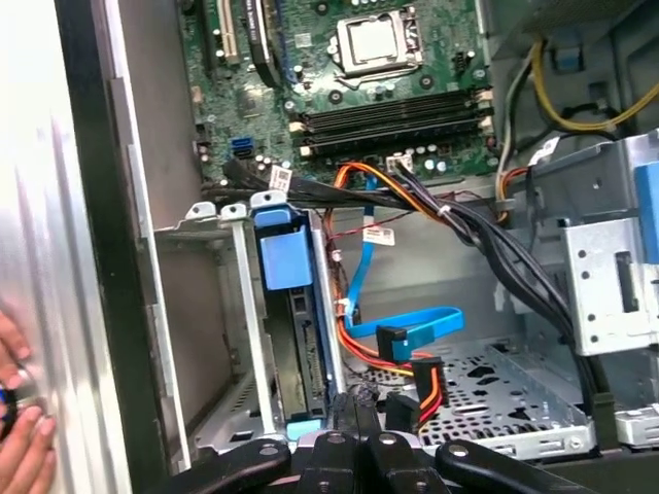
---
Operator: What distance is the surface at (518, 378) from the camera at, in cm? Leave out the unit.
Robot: 27.2
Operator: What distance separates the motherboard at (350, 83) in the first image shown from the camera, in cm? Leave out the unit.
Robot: 33.3
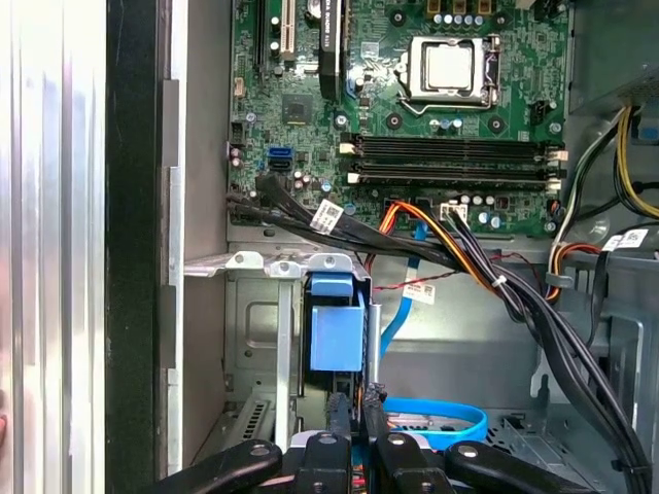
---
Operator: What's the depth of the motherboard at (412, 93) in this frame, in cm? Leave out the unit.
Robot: 29.1
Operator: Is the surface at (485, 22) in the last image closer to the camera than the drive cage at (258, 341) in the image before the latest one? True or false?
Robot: false
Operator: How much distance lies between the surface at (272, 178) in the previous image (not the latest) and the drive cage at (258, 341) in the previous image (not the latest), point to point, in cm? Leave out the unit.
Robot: 11.3
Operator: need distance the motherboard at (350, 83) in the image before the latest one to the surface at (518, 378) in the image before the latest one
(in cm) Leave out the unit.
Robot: 25.5
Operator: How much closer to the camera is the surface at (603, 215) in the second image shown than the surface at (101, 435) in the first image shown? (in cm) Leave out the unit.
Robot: 6.4
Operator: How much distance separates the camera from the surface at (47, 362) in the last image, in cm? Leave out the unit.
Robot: 32.9
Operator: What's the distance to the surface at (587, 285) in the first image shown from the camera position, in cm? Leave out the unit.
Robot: 18.6
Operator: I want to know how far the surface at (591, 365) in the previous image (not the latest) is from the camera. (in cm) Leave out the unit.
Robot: 20.7
